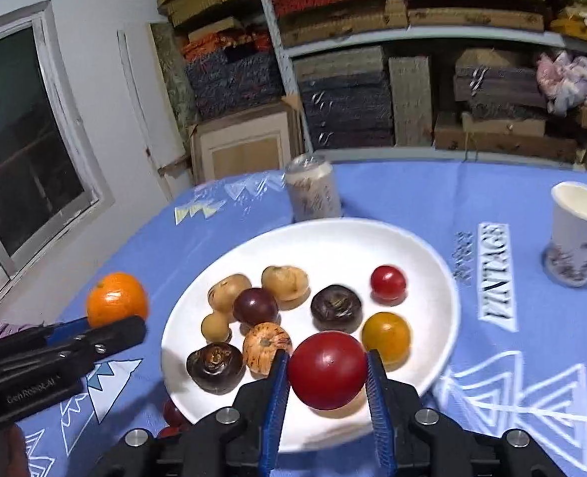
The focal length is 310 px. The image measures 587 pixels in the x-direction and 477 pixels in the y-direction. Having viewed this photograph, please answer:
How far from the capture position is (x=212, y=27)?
4.386ft

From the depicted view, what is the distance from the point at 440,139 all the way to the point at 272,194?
92.9 cm

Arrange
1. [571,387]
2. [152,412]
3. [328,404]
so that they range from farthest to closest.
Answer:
[152,412] > [571,387] > [328,404]

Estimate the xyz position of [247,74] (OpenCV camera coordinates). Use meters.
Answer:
(-0.248, -0.825, 1.382)

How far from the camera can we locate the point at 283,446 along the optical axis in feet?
0.476

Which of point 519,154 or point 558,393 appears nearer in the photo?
point 558,393

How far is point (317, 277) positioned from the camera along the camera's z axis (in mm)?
313

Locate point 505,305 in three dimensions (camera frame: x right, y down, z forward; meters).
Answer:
(0.184, 0.053, 0.217)

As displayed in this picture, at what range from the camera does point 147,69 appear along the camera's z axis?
1298 mm

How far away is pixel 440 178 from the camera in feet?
1.411

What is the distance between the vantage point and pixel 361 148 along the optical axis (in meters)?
1.322

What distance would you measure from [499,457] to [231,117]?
1.560m

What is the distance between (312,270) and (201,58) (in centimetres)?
159.6

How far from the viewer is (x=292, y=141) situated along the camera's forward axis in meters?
1.316

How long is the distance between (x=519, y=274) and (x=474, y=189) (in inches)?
7.26

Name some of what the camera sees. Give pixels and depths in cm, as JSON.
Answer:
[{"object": "table", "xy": [577, 390], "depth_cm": 12.8}, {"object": "round red tomato", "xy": [328, 375], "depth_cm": 10.0}, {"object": "paper cup", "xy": [577, 235], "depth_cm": 17.9}, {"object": "white plate", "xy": [427, 260], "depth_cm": 25.2}, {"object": "can", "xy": [314, 190], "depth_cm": 37.3}]

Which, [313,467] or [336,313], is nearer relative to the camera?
[313,467]

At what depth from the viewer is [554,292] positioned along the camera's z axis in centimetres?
20.8
